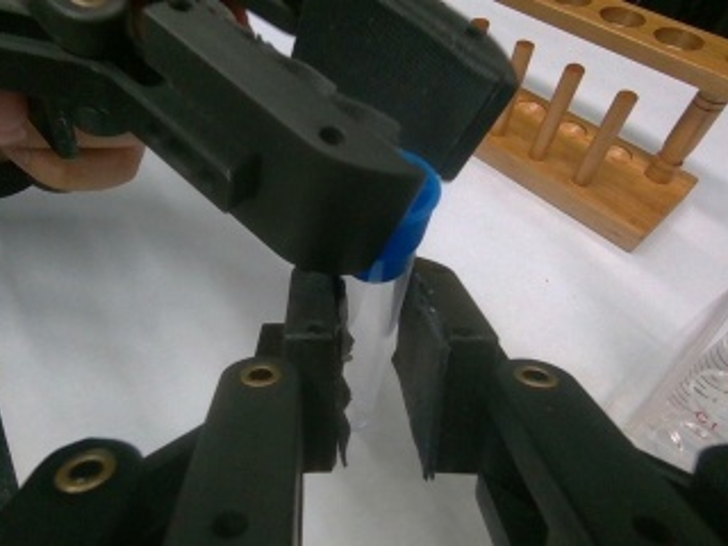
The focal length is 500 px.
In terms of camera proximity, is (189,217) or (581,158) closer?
(189,217)

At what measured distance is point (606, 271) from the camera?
0.908 feet

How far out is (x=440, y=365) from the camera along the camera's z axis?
0.079 m

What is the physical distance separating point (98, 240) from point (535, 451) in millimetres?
266

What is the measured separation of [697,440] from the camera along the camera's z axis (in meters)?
0.150

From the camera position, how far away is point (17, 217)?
26.8 cm

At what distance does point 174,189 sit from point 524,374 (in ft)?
0.865

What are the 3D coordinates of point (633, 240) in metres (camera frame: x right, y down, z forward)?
(0.144, -0.018, 0.279)

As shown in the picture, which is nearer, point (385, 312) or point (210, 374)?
point (385, 312)

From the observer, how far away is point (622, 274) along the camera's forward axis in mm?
277

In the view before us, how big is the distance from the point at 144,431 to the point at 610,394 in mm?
208

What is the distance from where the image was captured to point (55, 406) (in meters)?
0.205

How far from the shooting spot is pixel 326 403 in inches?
3.01

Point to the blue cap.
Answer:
[401, 221]

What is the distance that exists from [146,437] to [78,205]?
0.503ft

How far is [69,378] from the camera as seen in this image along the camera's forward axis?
0.213 m

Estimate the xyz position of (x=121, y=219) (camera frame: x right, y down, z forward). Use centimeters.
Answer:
(-14.0, -3.1, 27.3)

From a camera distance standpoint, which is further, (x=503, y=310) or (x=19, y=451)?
(x=503, y=310)
